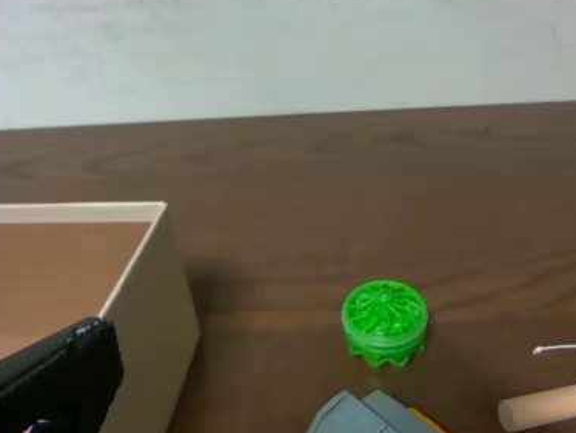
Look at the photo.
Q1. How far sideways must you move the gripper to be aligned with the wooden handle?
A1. right by 10.4cm

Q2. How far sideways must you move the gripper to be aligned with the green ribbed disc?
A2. right by 2.1cm

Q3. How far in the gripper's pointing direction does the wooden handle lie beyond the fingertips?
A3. 11.2cm

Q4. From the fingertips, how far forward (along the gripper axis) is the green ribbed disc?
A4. 16.7cm

